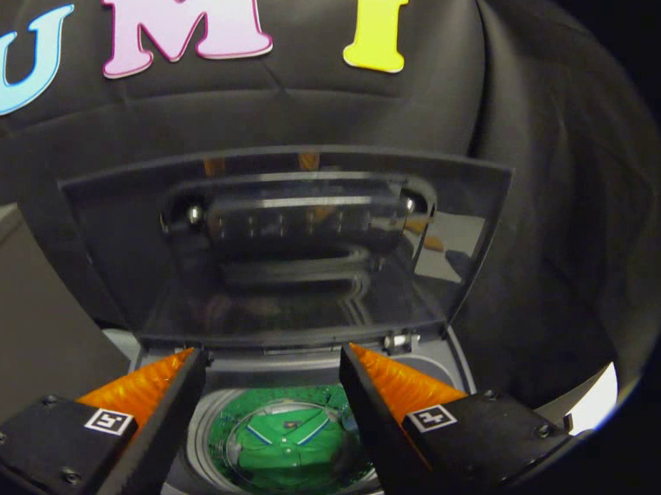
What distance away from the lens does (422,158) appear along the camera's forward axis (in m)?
0.19

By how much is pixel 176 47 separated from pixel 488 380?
135.0 cm

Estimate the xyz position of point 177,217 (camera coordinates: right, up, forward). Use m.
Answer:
(-0.107, 0.024, 0.177)

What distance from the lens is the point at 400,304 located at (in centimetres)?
28.1

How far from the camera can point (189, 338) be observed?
0.26 metres

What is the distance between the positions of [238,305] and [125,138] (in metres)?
0.51

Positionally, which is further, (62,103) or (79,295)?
(79,295)

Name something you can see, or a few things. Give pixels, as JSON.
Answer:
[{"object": "dark glass lid", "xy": [284, 247]}]

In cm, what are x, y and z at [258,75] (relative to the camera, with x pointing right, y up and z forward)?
(-12.1, 38.8, 44.7)

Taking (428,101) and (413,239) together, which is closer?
(413,239)

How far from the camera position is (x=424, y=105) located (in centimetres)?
57.9

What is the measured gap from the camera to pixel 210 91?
44.0 centimetres

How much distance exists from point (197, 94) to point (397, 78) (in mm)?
432

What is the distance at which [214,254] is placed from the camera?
0.20 metres

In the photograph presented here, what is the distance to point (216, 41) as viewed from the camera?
36.7 centimetres

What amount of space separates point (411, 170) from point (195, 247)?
172mm

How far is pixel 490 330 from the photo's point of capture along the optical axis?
769 millimetres
